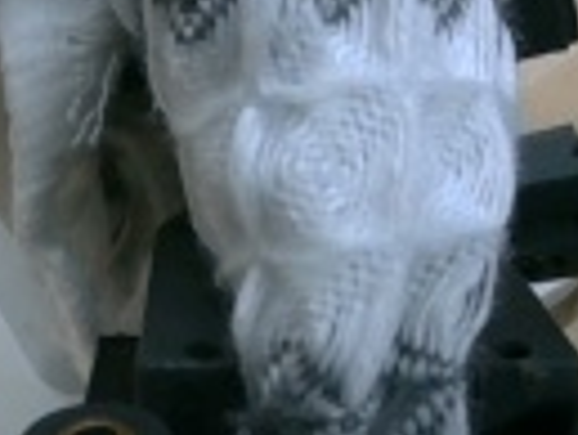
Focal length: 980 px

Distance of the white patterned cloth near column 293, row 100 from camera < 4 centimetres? nope
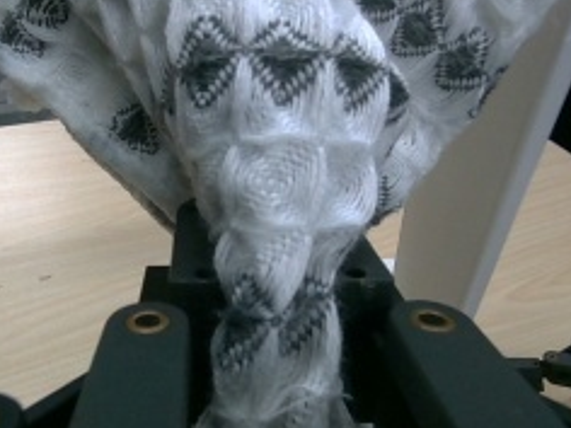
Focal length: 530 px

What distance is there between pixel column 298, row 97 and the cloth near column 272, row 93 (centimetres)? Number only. 0.4
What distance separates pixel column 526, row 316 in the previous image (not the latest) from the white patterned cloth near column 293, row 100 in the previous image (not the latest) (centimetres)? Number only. 3.0
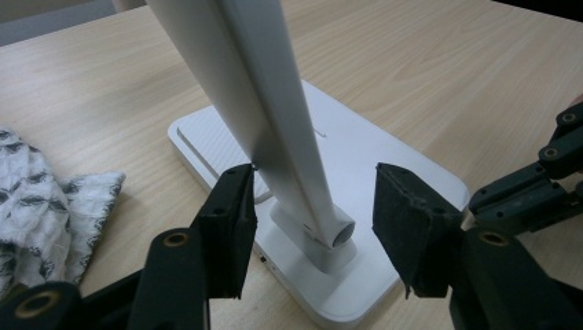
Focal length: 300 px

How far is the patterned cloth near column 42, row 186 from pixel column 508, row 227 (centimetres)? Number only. 25.0
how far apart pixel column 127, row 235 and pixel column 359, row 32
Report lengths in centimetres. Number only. 31.6
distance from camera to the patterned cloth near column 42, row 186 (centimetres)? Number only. 16.0
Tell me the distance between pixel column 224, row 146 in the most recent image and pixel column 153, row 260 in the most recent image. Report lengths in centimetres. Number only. 13.4
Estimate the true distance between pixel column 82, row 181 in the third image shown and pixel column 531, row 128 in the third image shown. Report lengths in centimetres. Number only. 32.9
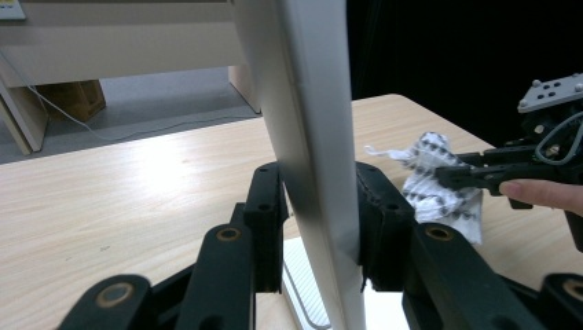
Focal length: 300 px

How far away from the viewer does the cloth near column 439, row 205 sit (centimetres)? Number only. 33.0
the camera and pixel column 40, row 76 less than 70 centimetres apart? nope
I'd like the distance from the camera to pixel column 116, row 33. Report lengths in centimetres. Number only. 133.9
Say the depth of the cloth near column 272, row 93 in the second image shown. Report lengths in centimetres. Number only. 7.0
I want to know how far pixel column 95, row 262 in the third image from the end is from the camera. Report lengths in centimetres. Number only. 38.3
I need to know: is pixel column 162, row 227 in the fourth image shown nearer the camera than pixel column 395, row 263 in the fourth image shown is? nope
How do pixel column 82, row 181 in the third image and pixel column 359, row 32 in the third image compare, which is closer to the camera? pixel column 82, row 181 in the third image
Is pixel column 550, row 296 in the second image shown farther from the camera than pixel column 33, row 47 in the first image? yep
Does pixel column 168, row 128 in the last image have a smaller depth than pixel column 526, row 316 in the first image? nope
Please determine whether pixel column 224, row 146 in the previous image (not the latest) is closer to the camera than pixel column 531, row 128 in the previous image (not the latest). yep
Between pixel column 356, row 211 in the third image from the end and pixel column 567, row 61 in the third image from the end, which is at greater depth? pixel column 567, row 61 in the third image from the end
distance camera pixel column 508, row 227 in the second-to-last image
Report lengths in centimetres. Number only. 15.5
